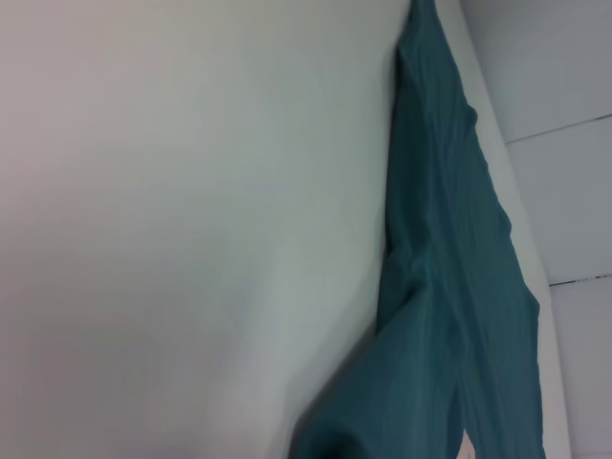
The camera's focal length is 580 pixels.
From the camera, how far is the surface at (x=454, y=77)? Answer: 0.684 m
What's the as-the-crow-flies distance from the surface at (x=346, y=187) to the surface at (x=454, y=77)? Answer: 0.437 m
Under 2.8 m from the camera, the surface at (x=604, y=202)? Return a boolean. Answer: true
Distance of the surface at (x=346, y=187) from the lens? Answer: 0.307 m
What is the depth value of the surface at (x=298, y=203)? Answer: 0.252 m
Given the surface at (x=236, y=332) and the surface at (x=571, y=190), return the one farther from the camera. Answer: the surface at (x=571, y=190)
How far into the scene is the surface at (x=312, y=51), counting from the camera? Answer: 0.304 m
